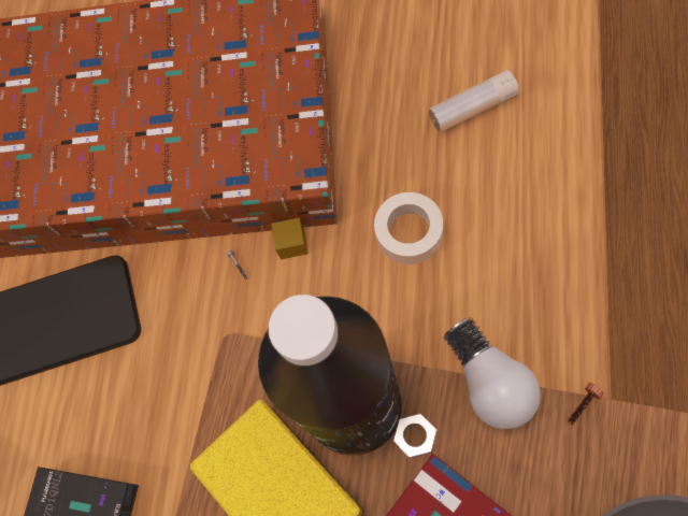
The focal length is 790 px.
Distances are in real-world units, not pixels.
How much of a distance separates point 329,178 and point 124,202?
0.500 feet

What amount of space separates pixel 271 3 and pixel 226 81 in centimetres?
7.6

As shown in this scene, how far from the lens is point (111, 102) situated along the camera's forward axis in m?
0.61

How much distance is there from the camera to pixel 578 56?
63.8 cm

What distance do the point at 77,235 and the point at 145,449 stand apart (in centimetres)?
17.1

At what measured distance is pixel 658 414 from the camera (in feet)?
1.76

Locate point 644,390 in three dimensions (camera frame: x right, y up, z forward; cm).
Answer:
(44.0, -19.5, 115.2)

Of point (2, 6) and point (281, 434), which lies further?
point (2, 6)

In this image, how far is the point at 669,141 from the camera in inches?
50.33

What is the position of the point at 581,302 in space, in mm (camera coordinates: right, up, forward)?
(172, -32, 571)

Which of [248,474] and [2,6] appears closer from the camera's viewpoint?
[248,474]

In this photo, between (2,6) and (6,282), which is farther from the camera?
(2,6)

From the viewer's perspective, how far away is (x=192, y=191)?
576 mm

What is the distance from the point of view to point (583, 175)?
1.979 feet

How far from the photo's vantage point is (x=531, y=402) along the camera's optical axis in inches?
20.12

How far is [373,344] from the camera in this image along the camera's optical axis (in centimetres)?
40.3

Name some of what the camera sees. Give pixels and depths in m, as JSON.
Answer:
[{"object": "bottle", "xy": [331, 373], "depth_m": 0.378}, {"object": "sponge", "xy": [270, 471], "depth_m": 0.519}, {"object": "nut", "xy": [409, 424], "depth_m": 0.540}]

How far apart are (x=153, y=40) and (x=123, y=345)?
0.24 m
